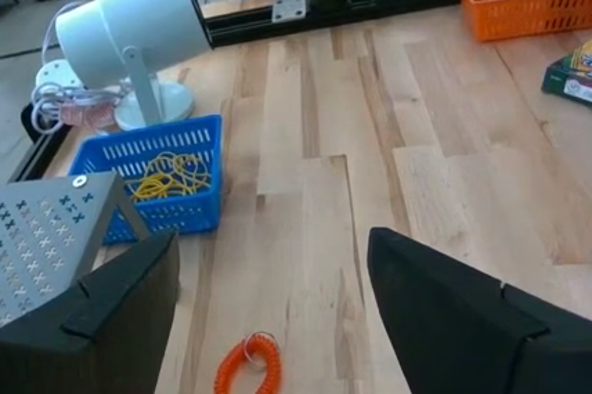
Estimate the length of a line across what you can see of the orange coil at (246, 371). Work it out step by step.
Real span ≈ 4.3 cm
Endpoints: (217, 371), (280, 371)
Span in pixels = 280 - 217 = 63 px
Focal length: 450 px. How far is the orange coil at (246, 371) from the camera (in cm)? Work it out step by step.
Depth = focal length · real span / span in pixels = 450 · 4.3 / 63 = 30.7 cm
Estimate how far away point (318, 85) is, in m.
0.548
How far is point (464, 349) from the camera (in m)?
0.070
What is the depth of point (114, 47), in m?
0.470
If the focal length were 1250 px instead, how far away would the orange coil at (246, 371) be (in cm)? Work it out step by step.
Depth = focal length · real span / span in pixels = 1250 · 4.3 / 63 = 85.3 cm
